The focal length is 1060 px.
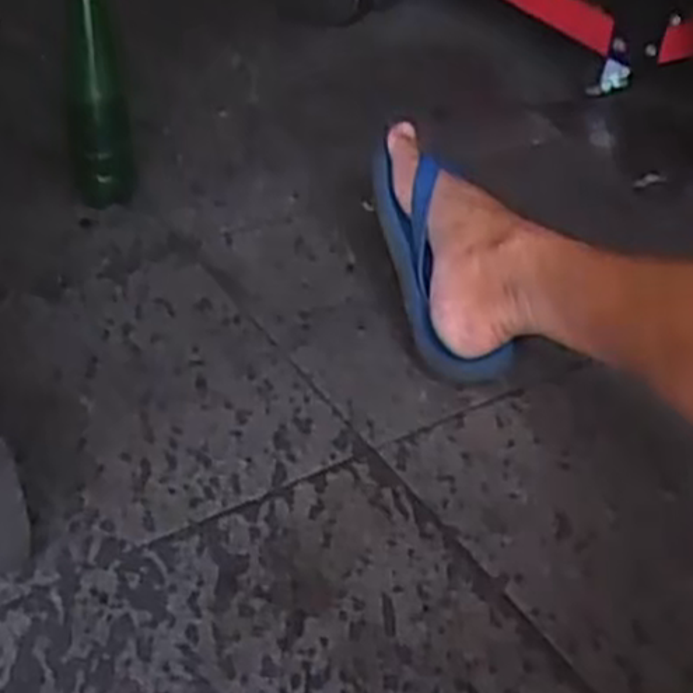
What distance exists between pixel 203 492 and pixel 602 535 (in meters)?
0.269

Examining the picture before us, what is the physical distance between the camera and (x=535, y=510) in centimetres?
71.7

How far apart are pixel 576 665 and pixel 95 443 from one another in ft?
1.166

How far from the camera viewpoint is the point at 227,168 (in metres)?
1.060

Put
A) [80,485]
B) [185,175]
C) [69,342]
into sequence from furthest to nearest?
1. [185,175]
2. [69,342]
3. [80,485]

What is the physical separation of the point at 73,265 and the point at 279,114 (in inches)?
13.42

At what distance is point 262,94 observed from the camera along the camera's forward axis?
3.938 ft

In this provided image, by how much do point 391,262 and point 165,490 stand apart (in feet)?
1.004

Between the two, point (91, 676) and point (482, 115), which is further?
point (482, 115)

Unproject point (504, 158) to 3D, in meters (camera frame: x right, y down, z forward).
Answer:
(0.161, -0.191, 1.076)

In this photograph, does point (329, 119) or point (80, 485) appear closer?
point (80, 485)

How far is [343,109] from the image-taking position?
1.125 meters

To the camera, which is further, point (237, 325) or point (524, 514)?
point (237, 325)

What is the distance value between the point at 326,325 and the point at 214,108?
408 mm

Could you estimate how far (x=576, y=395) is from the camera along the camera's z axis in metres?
0.807

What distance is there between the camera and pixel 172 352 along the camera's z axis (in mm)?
823

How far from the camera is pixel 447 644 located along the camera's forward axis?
629 millimetres

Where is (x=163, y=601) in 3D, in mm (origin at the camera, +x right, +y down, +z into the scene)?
(-111, 154, 643)

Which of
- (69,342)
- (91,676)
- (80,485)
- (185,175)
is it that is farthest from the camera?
(185,175)

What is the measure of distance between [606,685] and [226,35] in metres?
0.948

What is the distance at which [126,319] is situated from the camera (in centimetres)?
85.4

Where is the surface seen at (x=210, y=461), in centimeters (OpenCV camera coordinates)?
(-9.4, 8.0, 73.6)

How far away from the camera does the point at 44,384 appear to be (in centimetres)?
78.1
